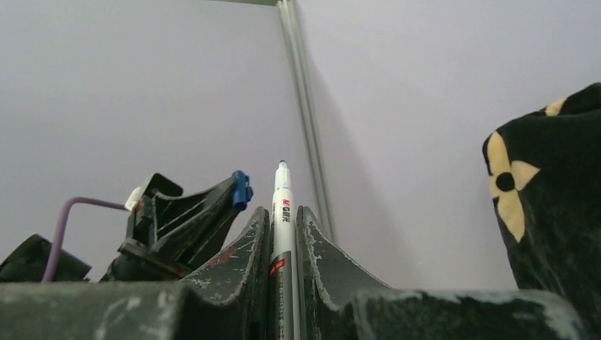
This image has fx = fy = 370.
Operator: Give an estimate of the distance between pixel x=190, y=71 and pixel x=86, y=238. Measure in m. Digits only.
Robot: 0.398
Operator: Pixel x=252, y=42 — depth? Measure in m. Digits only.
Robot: 0.900
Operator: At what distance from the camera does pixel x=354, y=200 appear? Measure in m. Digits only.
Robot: 0.924
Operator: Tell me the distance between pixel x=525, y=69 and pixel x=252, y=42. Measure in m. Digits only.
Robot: 0.597
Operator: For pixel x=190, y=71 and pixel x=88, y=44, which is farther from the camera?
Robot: pixel x=190, y=71
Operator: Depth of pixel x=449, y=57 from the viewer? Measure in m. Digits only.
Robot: 0.686
